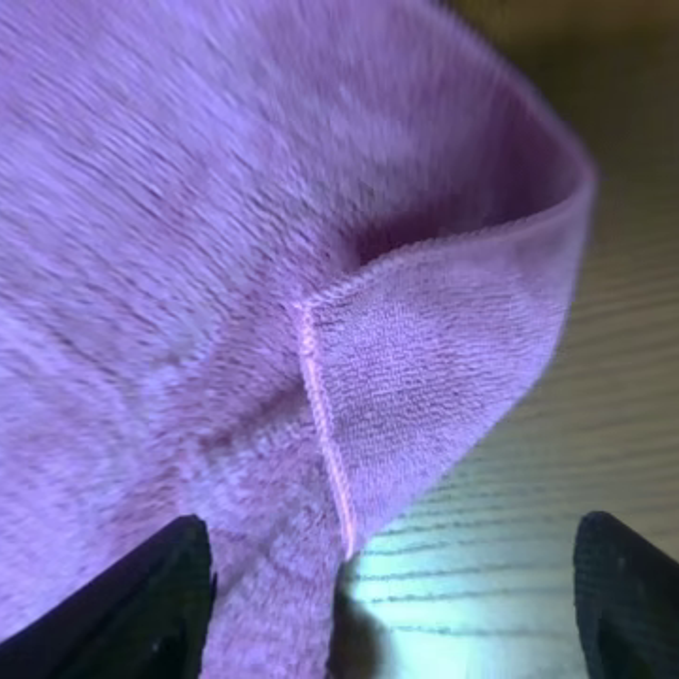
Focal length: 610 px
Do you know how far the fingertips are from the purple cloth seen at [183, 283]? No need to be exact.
approx 13 cm
